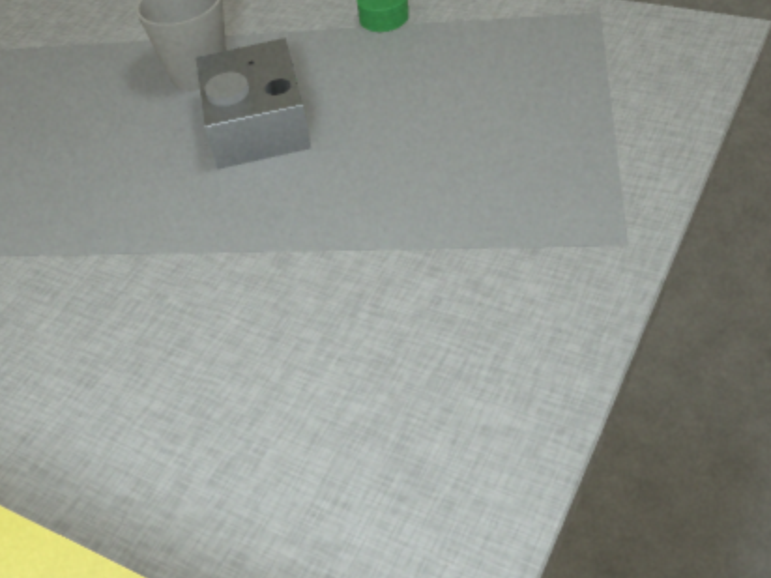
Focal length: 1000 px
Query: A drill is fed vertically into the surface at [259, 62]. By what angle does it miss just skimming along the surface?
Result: About 89 degrees.
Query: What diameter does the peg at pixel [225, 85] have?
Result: About 0.037 m.
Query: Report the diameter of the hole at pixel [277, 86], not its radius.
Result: About 0.023 m.
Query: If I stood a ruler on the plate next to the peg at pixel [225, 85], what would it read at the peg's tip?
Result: About 0.008 m.
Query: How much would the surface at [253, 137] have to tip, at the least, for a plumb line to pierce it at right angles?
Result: About 90 degrees.
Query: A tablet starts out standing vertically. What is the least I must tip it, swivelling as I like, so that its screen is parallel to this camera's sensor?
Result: About 47 degrees.
